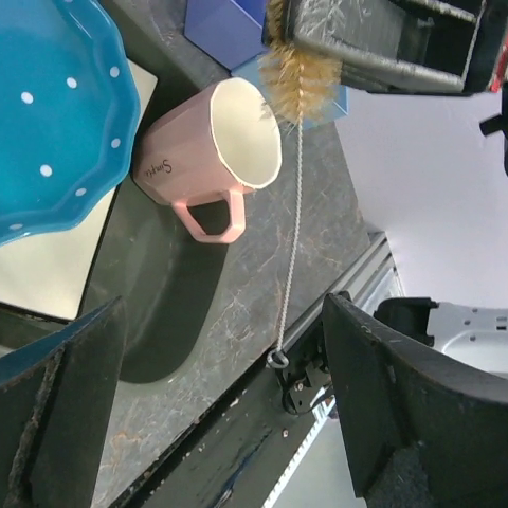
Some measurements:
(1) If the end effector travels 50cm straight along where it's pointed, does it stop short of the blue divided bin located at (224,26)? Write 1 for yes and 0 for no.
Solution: 0
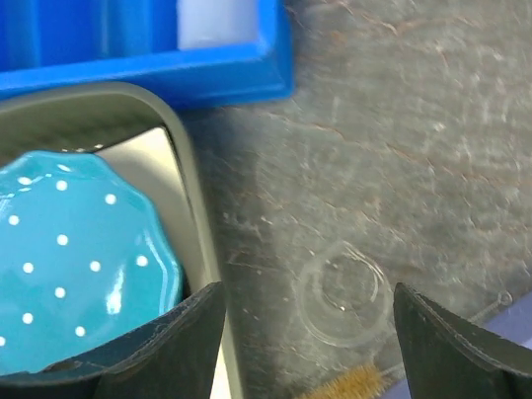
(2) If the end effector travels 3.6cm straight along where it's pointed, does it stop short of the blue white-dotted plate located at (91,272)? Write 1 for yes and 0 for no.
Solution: 1
